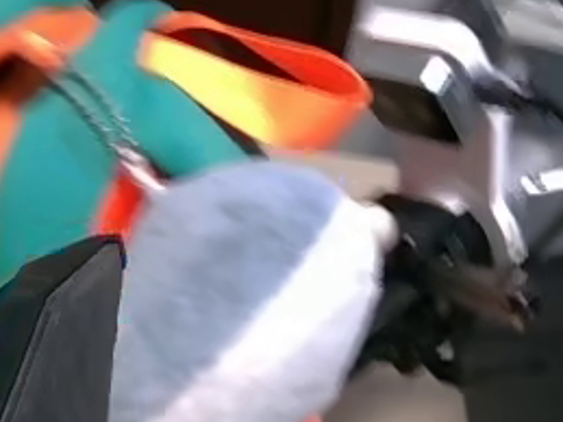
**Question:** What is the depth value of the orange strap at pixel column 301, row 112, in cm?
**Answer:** 27.6 cm.

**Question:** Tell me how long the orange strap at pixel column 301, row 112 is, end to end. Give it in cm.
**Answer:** 7.2 cm.

